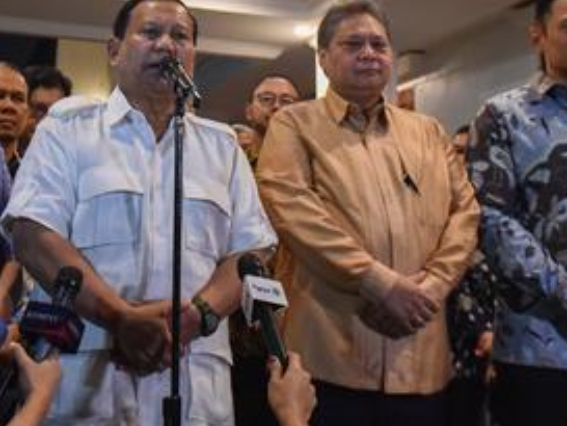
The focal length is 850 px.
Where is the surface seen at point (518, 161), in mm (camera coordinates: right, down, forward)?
(616, -138, 2252)

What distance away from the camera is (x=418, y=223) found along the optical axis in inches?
85.1

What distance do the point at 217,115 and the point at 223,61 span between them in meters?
1.97

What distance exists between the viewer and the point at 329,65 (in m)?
2.30

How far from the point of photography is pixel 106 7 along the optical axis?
6861mm

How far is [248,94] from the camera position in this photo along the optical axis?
1040 centimetres

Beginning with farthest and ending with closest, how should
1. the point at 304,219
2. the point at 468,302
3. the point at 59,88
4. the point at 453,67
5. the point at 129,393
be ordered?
1. the point at 453,67
2. the point at 59,88
3. the point at 468,302
4. the point at 304,219
5. the point at 129,393

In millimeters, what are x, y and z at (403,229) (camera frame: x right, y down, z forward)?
(299, 39, 2137)

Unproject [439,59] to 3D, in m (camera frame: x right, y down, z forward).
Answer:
(1.54, -1.52, 8.39)

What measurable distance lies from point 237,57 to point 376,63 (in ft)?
20.8

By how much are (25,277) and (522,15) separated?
611cm

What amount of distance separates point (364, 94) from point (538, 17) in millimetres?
604

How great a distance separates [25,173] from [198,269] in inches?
16.5

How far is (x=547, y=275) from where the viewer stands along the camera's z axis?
2.07m

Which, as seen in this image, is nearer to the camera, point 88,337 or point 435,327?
point 88,337

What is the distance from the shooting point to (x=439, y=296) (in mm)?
2031

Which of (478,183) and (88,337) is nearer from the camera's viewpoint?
(88,337)

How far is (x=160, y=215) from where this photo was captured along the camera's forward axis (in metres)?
1.84

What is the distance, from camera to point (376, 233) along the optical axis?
2118 millimetres

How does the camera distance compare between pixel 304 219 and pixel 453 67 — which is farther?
pixel 453 67

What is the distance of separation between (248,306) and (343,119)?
0.88 m

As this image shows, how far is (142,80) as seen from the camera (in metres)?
1.94

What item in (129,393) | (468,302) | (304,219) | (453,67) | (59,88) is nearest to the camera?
(129,393)
